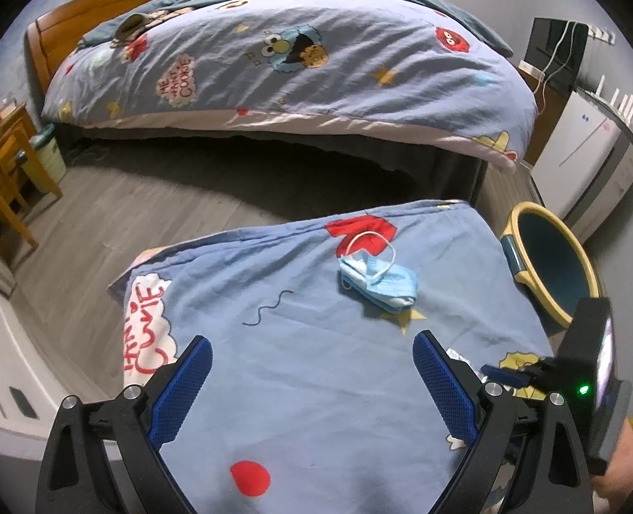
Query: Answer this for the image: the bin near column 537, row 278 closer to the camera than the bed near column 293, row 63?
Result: yes
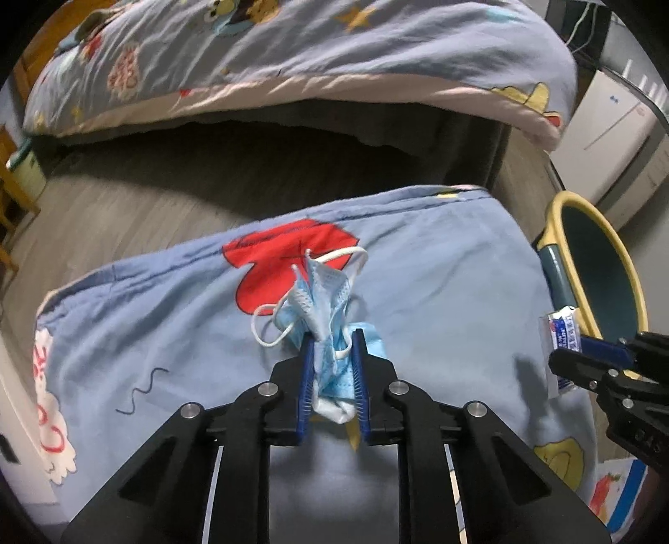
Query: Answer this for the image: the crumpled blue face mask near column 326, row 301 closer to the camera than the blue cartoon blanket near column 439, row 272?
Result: yes
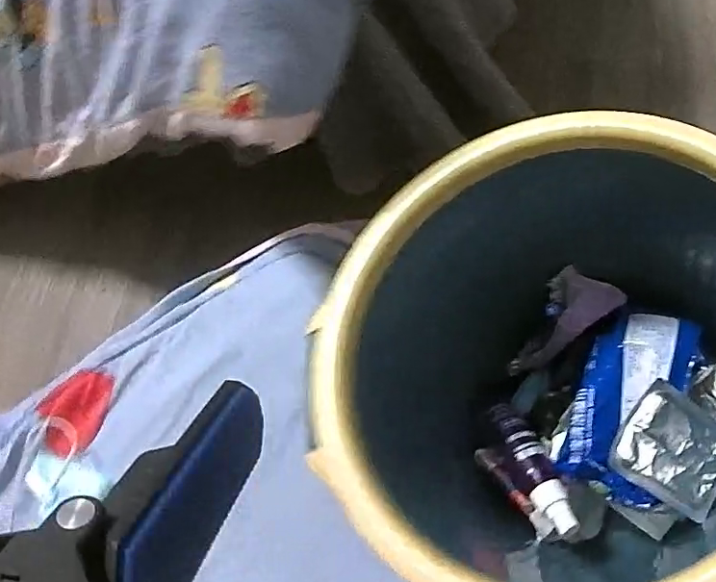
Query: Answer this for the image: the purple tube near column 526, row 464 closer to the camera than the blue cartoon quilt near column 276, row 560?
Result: no
